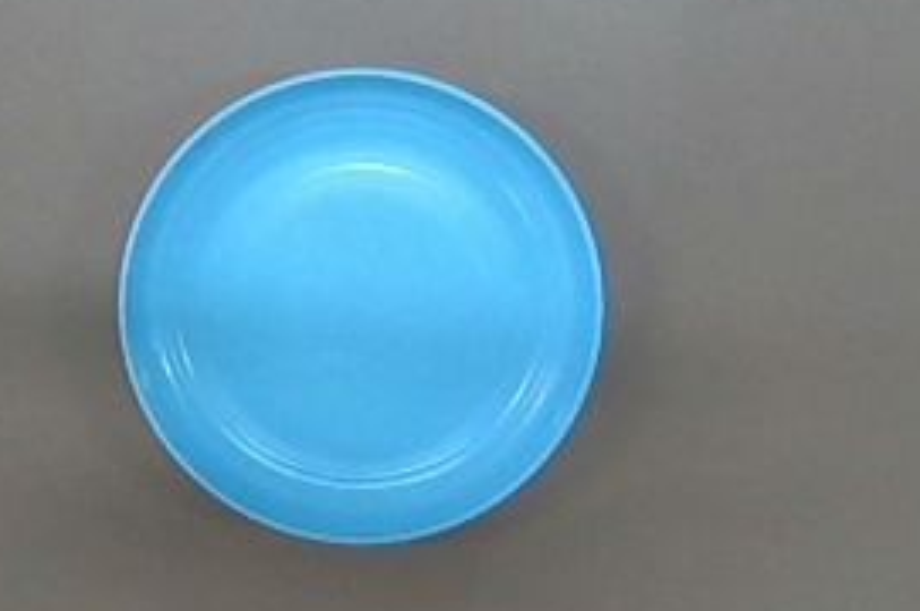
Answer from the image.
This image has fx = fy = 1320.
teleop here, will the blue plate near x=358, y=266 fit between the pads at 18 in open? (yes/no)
yes
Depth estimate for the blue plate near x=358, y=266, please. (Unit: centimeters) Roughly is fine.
55 cm or so.
